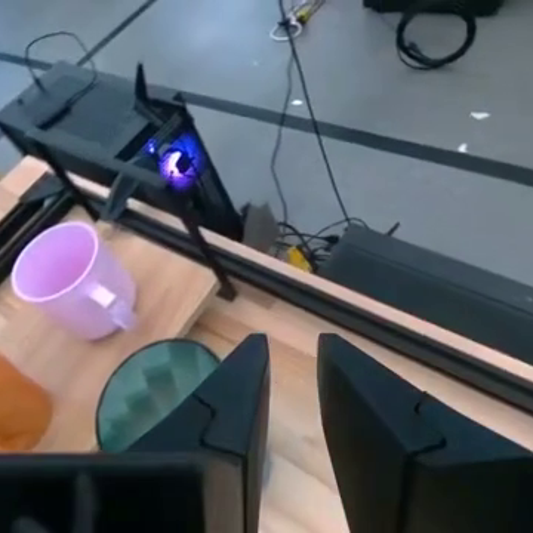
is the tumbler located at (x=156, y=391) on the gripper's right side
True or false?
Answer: false
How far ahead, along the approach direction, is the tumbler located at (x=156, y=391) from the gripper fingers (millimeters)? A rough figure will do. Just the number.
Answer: 169
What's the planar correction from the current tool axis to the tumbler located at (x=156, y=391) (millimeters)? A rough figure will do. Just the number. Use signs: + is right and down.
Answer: (-74, 128)
